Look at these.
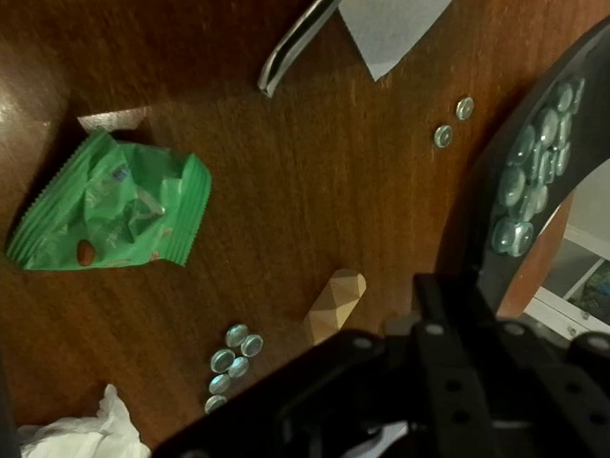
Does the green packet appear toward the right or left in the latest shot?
Left.

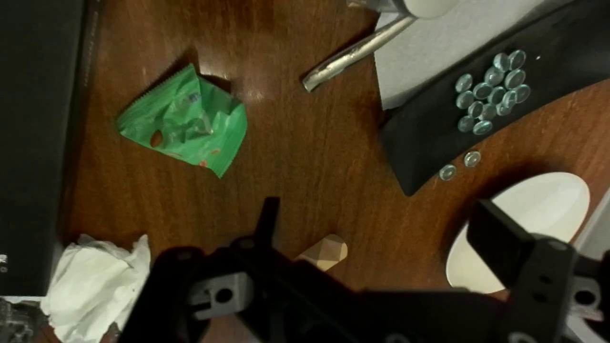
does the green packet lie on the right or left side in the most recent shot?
Left.

